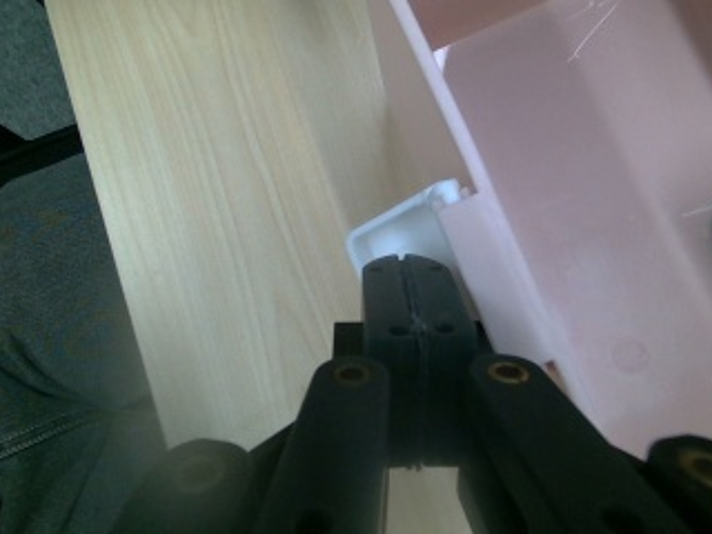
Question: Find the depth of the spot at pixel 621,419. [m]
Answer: The depth is 0.198 metres.

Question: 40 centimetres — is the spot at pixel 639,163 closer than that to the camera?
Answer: Yep.

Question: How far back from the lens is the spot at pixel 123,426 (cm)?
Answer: The spot at pixel 123,426 sits about 35.1 centimetres away.

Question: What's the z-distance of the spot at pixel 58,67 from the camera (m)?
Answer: The camera is 0.958 metres from the spot at pixel 58,67.

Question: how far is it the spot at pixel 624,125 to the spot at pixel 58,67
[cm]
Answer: approx 108.6 centimetres

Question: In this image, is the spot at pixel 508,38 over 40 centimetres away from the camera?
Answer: Nope.

